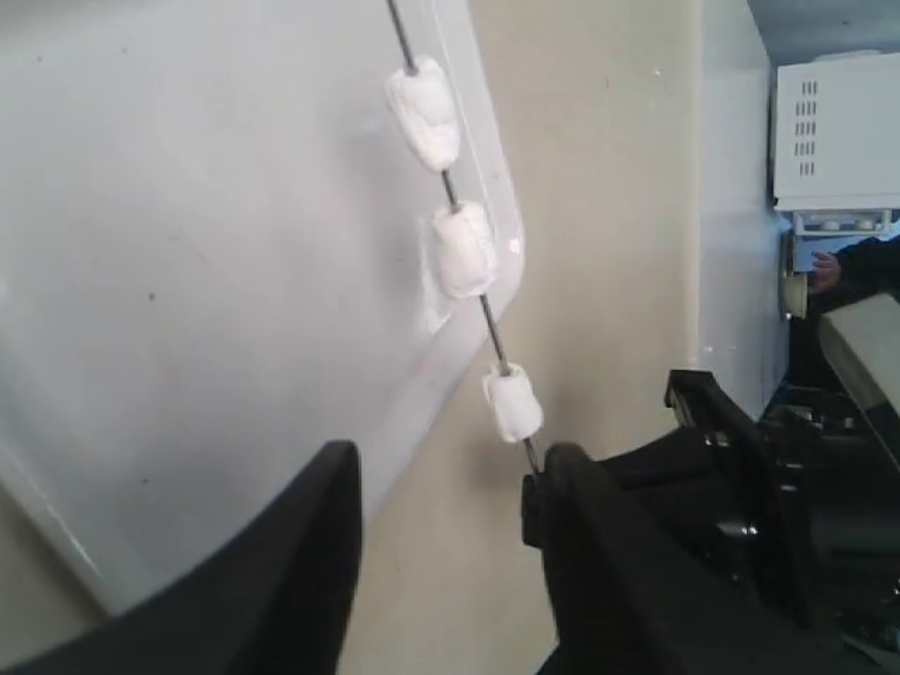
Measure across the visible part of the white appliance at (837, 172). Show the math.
Physical span: about 38.1 cm
Endpoints: (837, 58), (837, 235)
Span in pixels = 235 - 58 = 177 px
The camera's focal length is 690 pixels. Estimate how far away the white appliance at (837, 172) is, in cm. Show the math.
Distance = focal length * physical span / span in pixels = 690 * 38.1 / 177 = 148.5 cm
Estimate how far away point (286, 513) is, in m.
0.090
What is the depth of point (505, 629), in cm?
36.3
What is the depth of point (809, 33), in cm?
158.0
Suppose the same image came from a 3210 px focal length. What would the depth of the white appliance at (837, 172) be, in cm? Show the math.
Distance = focal length * physical span / span in pixels = 3210 * 38.1 / 177 = 691.0 cm
